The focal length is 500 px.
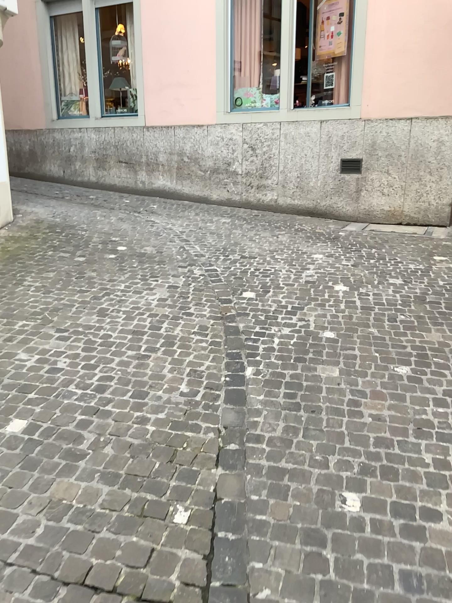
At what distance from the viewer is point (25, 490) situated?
1.99 meters

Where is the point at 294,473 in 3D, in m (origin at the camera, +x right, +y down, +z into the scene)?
(0.29, 0.74, 2.10)

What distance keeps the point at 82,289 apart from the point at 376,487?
9.40 feet

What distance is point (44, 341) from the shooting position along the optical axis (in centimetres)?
323

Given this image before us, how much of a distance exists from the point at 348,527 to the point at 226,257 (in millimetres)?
3360

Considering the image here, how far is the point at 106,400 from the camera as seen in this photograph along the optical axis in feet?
8.53

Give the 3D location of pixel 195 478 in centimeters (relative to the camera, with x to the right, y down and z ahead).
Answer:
(-12, 76, 207)

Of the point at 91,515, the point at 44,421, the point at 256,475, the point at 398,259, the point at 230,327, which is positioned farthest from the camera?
the point at 398,259

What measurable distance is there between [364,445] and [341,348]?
0.97 metres

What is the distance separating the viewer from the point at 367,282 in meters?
4.23

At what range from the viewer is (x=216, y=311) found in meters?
3.76

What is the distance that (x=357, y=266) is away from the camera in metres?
4.62

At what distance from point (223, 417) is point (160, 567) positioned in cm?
90

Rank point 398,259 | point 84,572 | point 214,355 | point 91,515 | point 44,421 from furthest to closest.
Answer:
point 398,259 → point 214,355 → point 44,421 → point 91,515 → point 84,572

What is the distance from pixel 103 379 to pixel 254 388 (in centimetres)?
84

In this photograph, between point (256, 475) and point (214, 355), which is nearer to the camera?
point (256, 475)

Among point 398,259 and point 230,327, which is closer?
point 230,327

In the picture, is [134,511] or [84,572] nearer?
[84,572]

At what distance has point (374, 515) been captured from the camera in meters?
1.86

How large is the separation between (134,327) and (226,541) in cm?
192

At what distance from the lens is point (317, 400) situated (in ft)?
8.57

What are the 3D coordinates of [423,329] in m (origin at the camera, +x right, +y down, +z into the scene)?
(1.34, 0.23, 3.39)

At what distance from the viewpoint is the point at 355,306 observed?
3.78m
